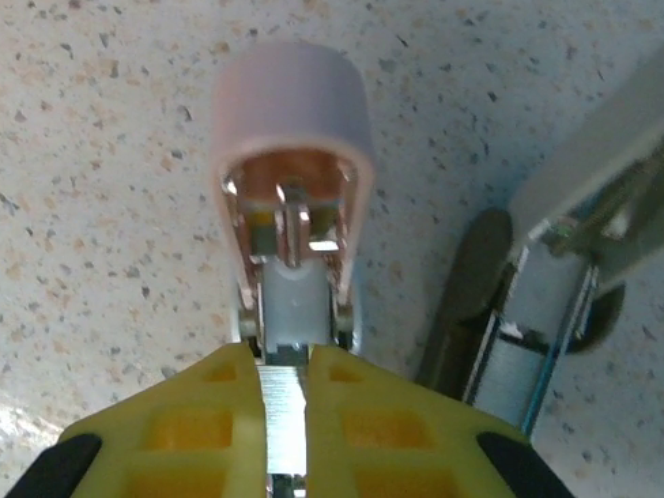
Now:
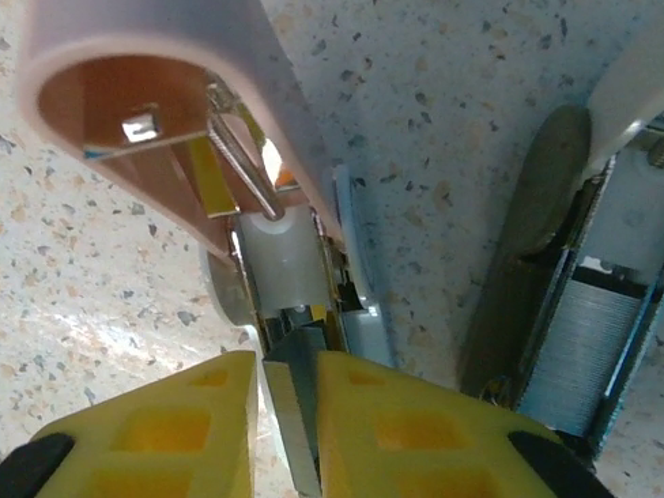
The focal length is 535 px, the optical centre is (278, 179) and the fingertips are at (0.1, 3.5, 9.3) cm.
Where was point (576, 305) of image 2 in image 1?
[501, 359]
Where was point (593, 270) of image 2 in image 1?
[512, 332]
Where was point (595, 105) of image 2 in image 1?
[513, 207]
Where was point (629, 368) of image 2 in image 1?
[537, 412]
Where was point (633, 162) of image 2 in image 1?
[539, 251]
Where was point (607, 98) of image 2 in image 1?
[522, 204]
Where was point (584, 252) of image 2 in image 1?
[506, 318]
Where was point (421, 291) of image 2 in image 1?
[376, 351]
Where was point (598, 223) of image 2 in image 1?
[515, 296]
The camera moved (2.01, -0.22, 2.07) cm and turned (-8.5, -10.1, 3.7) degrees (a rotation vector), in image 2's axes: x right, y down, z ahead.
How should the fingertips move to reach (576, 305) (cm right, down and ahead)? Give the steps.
In image 1: (501, 359)
Lens distortion: small
Corrected for the turn = (501, 359) rotated by (8.5, 10.1, -3.7) degrees = (620, 268)
Parallax in x = 620 − 576 = 44 px
Pixels from centre = 620 − 278 = 342 px
Depth = (focal length × move right − pixels from centre × move ahead) ÷ parallax = (535 × 2.01 − 342 × 2.07) ÷ 44 = (1075.35 − 707.94) ÷ 44 = 367.41 ÷ 44 = 8.4 cm
Right of the camera = (x − centre x) × depth ÷ focal length = (576 − 278) × 8.4 ÷ 535 = 4.7 cm
Down from the camera = (y − centre y) × depth ÷ focal length = (305 − 179) × 8.4 ÷ 535 = 2.0 cm
From the fingertips = (right, down, depth) − fingertips = (4.7, 2.0, 8.4) − (0.1, 3.5, 9.3) = (4.6, -1.5, -0.9) cm
Between the fingers? maybe
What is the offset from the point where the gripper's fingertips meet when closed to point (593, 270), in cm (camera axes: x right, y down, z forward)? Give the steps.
In image 1: (512, 332)
Lens distortion: small
Corrected for the turn = (512, 332) rotated by (8.5, 10.1, -3.7) degrees = (633, 240)
Parallax in x = 633 − 593 = 40 px
Pixels from centre = 633 − 278 = 355 px
Depth = (focal length × move right − pixels from centre × move ahead) ÷ parallax = (535 × 2.01 − 355 × 2.07) ÷ 40 = (1075.35 − 734.85) ÷ 40 = 340.5 ÷ 40 = 8.5 cm
Right of the camera = (x − centre x) × depth ÷ focal length = (593 − 278) × 8.5 ÷ 535 = 5.0 cm
Down from the camera = (y − centre y) × depth ÷ focal length = (270 − 179) × 8.5 ÷ 535 = 1.4 cm
From the fingertips = (right, down, depth) − fingertips = (5.0, 1.4, 8.5) − (0.1, 3.5, 9.3) = (4.9, -2.1, -0.8) cm
Between the fingers? no
